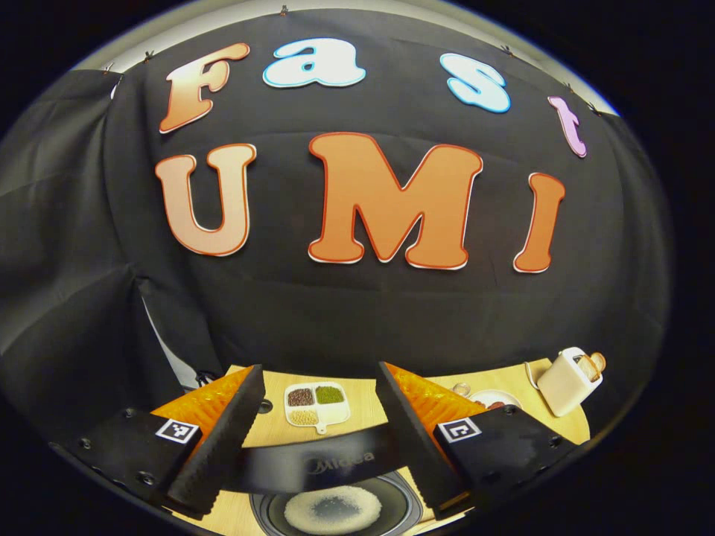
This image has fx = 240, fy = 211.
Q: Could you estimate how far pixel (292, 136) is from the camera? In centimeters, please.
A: 40.8
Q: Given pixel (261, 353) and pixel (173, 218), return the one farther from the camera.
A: pixel (261, 353)
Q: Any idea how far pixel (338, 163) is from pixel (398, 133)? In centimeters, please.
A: 14.5
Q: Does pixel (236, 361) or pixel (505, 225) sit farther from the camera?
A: pixel (236, 361)
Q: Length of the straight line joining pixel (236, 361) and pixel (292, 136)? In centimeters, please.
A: 83.2
